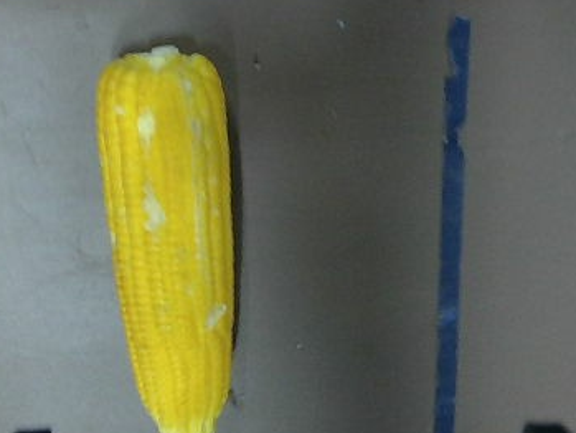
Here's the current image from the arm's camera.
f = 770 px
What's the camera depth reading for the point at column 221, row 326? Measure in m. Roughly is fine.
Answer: 0.31m.
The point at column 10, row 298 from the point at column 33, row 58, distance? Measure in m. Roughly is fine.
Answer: 0.11m.
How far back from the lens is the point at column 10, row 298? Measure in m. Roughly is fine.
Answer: 0.34m.
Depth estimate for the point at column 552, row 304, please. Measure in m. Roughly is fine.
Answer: 0.37m.
